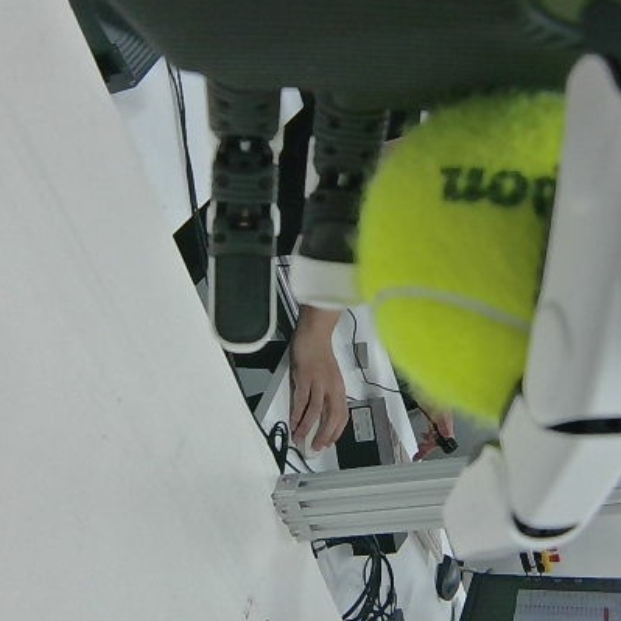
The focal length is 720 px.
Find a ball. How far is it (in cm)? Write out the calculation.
Location: (473, 249)
Edges: (426, 399), (474, 98)
Size in pixels = sqrt((474 - 426)**2 + (399 - 98)**2) = 305 px
Actual size ~ 4.7 cm
Distance from the camera = focal length * actual size / size in pixels = 720 * 4.7 / 305 = 11.1 cm
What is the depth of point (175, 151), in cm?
85.2
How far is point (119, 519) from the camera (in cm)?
46.7
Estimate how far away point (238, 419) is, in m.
0.674
